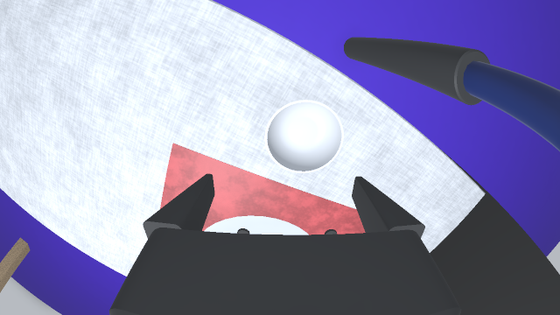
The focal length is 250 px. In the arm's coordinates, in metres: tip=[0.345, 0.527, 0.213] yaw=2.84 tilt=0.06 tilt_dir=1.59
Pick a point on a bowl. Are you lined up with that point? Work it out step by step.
Bowl: pixel (304, 136)
Going straight down, the gripper lands at: (279, 111)
Offset right in the image ~ 0.035 m
Offset up in the image ~ -0.043 m
Image right, in the arm's axes = (cos(yaw), sin(yaw)) = (cos(2.84), sin(2.84)) = (-0.955, 0.297)
Image up, in the arm's axes = (-sin(yaw), cos(yaw)) = (-0.297, -0.955)
Move = offset right * image right + offset up * image up = 0.035 * (-0.955, 0.297) + (-0.043) * (-0.297, -0.955) = (-0.021, 0.051) m
New position = tip + move = (0.345, 0.527) + (-0.021, 0.051) = (0.324, 0.578) m
Length of the move = sqrt((-0.021)**2 + 0.051**2) = 0.055 m
Lined up (within 0.02 m)? 0.055 >= 0.02, so no
